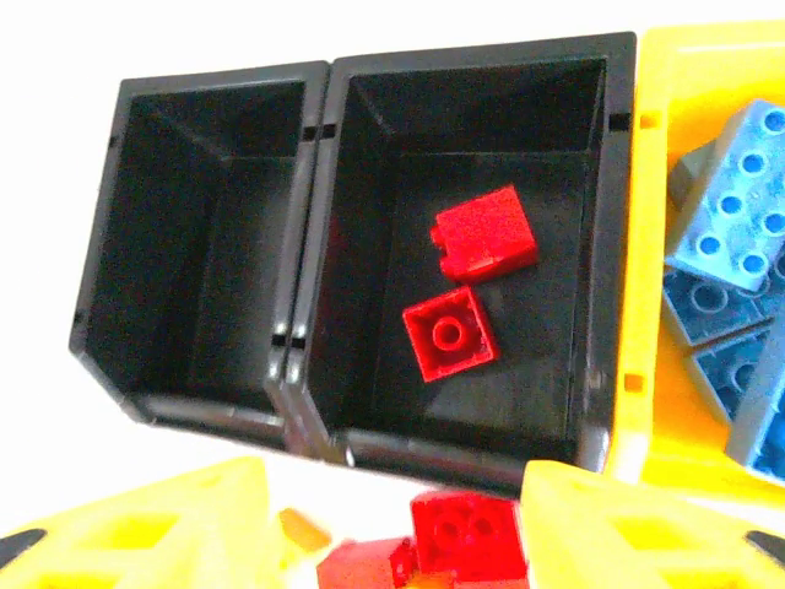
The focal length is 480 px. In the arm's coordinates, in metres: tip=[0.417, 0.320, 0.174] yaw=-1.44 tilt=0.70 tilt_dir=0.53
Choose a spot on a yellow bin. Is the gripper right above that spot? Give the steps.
Yellow bin: at (649, 244)
Spot straight below the gripper: (492, 435)
Gap right in the picture ≈ 0.062 m
Gap up in the picture ≈ 0.065 m
Picture right, in the arm's axes = (cos(yaw), sin(yaw)) = (cos(-1.44), sin(-1.44)) = (0.130, -0.991)
Picture up, in the arm's axes = (-sin(yaw), cos(yaw)) = (0.991, 0.130)
Move = gap right × picture right + gap up × picture up = 0.062 × (0.130, -0.991) + 0.065 × (0.991, 0.130) = (0.072, -0.053) m
Goal = tip + move = (0.417, 0.320) + (0.072, -0.053) = (0.489, 0.267) m
Distance to move = √(0.072² + (-0.053)²) = 0.089 m
Lined up (within 0.02 m)? 0.089 ≥ 0.02, so no
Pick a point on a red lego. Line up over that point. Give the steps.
Red lego: at (466, 535)
Spot straight below the gripper: (492, 435)
Gap right in the picture ≈ -0.013 m
Gap up in the picture ≈ -0.044 m
Picture right, in the arm's axes = (cos(yaw), sin(yaw)) = (cos(-1.44), sin(-1.44)) = (0.130, -0.991)
Picture up, in the arm's axes = (-sin(yaw), cos(yaw)) = (0.991, 0.130)
Move = gap right × picture right + gap up × picture up = -0.013 × (0.130, -0.991) + (-0.044) × (0.991, 0.130) = (-0.045, 0.007) m
Goal = tip + move = (0.417, 0.320) + (-0.045, 0.007) = (0.372, 0.327) m
Distance to move = √((-0.045)² + 0.007²) = 0.046 m
Already lined up (within 0.02 m)? 0.046 ≥ 0.02, so no
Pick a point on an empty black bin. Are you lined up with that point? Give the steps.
Empty black bin: at (202, 244)
Spot straight below the gripper: (492, 435)
Gap right in the picture ≈ -0.173 m
Gap up in the picture ≈ 0.111 m
Picture right, in the arm's axes = (cos(yaw), sin(yaw)) = (cos(-1.44), sin(-1.44)) = (0.130, -0.991)
Picture up, in the arm's axes = (-sin(yaw), cos(yaw)) = (0.991, 0.130)
Move = gap right × picture right + gap up × picture up = -0.173 × (0.130, -0.991) + 0.111 × (0.991, 0.130) = (0.088, 0.186) m
Goal = tip + move = (0.417, 0.320) + (0.088, 0.186) = (0.505, 0.506) m
Distance to move = √(0.088² + 0.186²) = 0.206 m
Lined up (within 0.02 m)? 0.206 ≥ 0.02, so no
